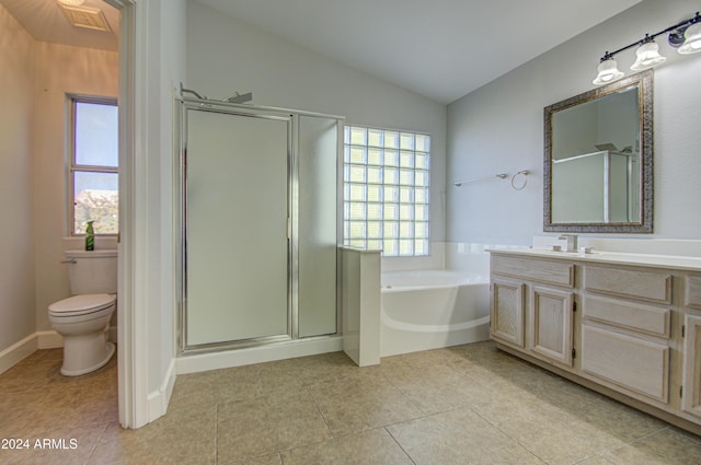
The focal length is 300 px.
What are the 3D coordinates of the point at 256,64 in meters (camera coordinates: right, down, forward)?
(-0.93, -1.68, 2.98)

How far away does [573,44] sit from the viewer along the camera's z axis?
246 cm

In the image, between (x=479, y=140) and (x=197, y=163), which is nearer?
(x=197, y=163)

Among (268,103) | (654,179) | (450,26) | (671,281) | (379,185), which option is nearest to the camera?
(671,281)

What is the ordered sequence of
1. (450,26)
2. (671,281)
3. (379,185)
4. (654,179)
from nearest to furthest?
1. (671,281)
2. (654,179)
3. (450,26)
4. (379,185)

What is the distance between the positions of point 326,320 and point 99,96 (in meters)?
2.81

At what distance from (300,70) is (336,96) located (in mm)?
454

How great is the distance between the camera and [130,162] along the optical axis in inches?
59.2

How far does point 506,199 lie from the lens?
307 cm

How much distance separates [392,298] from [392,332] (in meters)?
0.28

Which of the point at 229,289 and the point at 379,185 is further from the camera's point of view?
the point at 379,185

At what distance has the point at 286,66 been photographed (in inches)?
122

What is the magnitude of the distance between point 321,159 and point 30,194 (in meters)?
2.37

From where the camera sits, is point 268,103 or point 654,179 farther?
point 268,103

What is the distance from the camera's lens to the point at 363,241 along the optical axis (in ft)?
11.6

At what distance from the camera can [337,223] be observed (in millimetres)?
2582

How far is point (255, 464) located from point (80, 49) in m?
3.45

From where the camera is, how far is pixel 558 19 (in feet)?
7.51

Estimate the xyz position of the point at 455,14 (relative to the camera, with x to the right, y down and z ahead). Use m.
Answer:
(0.84, -1.76, 2.42)

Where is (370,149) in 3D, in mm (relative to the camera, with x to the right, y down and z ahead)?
(240, -985, 3545)

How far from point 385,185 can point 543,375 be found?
2373 mm

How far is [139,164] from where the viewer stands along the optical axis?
1.52 meters

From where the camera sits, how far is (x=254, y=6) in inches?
105
